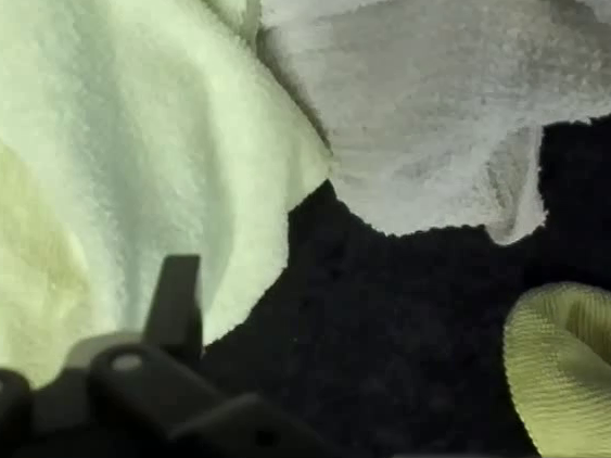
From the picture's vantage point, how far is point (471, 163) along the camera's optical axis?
0.208 m

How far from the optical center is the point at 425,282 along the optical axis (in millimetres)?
295

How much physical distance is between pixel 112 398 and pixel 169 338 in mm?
19

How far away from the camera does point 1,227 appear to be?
0.721 feet

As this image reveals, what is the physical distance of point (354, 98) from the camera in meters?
0.219

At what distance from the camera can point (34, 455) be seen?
0.108m

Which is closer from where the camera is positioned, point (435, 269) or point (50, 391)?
point (50, 391)

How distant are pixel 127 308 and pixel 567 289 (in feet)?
0.499

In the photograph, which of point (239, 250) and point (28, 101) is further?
point (239, 250)

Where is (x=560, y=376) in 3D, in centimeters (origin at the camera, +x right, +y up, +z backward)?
(7.6, -4.4, -24.7)

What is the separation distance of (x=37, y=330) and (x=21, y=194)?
0.126 feet

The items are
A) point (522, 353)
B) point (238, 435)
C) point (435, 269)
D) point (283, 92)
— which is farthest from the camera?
point (435, 269)

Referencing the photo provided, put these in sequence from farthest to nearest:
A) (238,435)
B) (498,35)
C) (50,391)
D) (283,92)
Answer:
(283,92)
(498,35)
(50,391)
(238,435)

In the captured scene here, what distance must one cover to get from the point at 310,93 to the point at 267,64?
0.049 feet

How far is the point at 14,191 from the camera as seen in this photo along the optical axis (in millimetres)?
222

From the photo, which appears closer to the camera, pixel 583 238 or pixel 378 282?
pixel 583 238

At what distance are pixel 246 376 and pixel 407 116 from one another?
0.528 feet

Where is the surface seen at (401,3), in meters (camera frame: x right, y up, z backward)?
(0.024, 0.057, -0.200)

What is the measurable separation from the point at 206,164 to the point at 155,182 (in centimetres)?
1.6

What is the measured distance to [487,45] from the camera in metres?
0.186

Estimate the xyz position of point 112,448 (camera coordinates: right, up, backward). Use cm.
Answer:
(-2.7, -3.0, -11.1)

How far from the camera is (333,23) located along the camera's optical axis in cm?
21.0

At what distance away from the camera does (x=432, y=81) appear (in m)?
0.195
